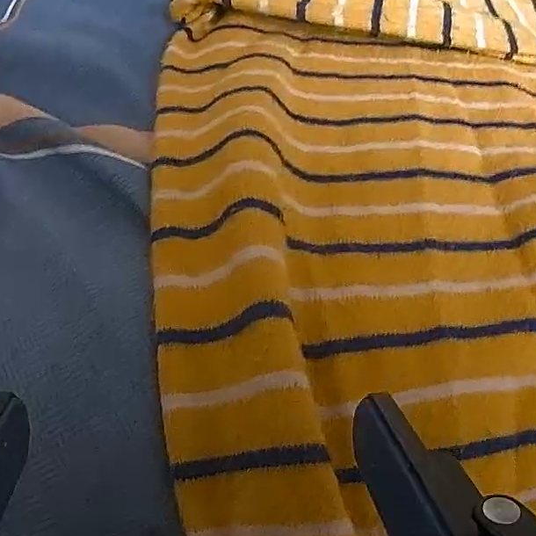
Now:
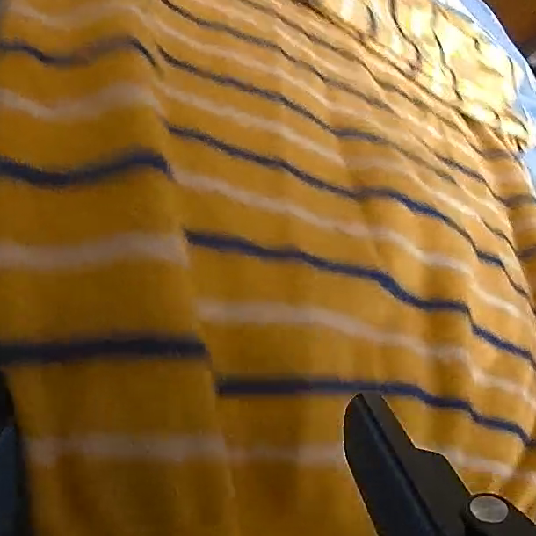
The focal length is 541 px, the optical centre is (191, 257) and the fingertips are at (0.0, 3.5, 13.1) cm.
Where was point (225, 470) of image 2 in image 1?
out of view
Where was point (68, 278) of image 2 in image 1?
[219, 412]
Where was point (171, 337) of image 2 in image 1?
[297, 448]
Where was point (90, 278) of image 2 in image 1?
[234, 410]
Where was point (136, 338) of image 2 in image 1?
[269, 451]
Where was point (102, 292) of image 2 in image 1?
[242, 419]
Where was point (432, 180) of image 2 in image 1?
out of view
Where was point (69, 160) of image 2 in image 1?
[213, 318]
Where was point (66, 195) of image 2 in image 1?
[213, 347]
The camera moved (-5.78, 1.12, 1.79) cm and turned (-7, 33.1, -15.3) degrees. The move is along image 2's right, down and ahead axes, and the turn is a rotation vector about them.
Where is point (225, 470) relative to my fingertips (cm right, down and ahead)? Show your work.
Match in image 1: out of view, so can't triangulate
Depth by eye ≈ 11.1 cm
Right of the camera ≈ 0.7 cm
Down from the camera ≈ 4.6 cm
Offset = (right, down, depth) - fingertips = (0.7, 4.6, 11.1) - (0.0, 3.5, 13.1) = (0.7, 1.1, -2.0) cm
Would closing now pinch that exact spot? yes
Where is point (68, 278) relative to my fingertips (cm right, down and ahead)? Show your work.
Match in image 1: (219, 412)
Lens distortion: small
Corrected for the turn = (219, 412) rotated by (7, -33.1, 15.3) degrees = (-158, 317)
Shift in x = -158 - 68 = -226 px
Pixels from centre = -158 - 191 = -349 px
Depth = (focal length * move right - pixels from centre * move ahead) / shift = (541 * (-5.78) - (-349) * 1.79) / (-226) = (-3126.98 - (-624.71)) / (-226) = -2502.27 / (-226) = 11.1 cm
Right of the camera = (x - centre x) * depth / focal length = (68 - 191) * 11.1 / 541 = -2.5 cm
Down from the camera = (y - centre y) * depth / focal length = (278 - 257) * 11.1 / 541 = 0.4 cm
Offset = (right, down, depth) - fingertips = (-2.5, 0.4, 11.1) - (0.0, 3.5, 13.1) = (-2.5, -3.1, -2.0) cm
Would closing now pinch that exact spot? no
